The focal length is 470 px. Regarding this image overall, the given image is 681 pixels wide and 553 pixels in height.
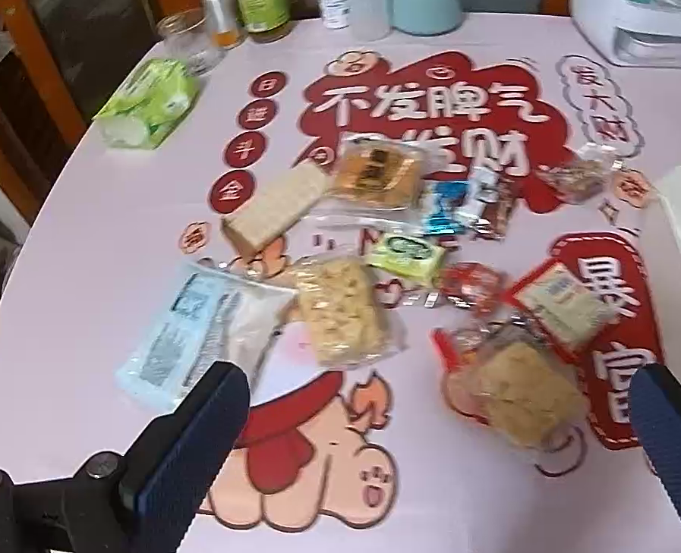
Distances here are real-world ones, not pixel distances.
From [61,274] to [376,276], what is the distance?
0.38m

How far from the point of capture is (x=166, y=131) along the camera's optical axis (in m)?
0.58

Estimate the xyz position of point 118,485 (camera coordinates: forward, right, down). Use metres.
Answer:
(0.074, -0.043, 0.039)

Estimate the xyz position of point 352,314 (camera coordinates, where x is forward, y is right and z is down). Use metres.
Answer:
(0.373, 0.009, 0.030)

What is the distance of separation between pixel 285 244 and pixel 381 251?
0.10m

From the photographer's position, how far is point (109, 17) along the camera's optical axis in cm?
78.7

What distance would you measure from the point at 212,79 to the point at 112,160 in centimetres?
19.7

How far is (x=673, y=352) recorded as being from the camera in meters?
0.30

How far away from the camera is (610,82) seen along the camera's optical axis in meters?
0.53

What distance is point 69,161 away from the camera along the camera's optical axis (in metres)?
0.61

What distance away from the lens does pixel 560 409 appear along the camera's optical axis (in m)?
0.30

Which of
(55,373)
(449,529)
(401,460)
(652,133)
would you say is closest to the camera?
(449,529)

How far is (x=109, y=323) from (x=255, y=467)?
0.716 feet

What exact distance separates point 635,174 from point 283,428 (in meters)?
0.45

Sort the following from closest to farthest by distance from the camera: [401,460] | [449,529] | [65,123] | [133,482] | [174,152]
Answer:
[133,482] < [449,529] < [401,460] < [174,152] < [65,123]

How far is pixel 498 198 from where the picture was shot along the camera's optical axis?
16.99 inches

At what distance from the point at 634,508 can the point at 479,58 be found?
1.928 feet

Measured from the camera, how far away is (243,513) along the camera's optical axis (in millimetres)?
326

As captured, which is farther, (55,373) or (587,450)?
(55,373)

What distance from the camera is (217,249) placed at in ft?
1.54

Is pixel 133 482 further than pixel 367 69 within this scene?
No

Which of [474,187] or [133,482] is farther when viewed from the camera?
[474,187]

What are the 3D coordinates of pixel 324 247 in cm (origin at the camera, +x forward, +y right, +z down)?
(44.8, -1.5, -2.7)
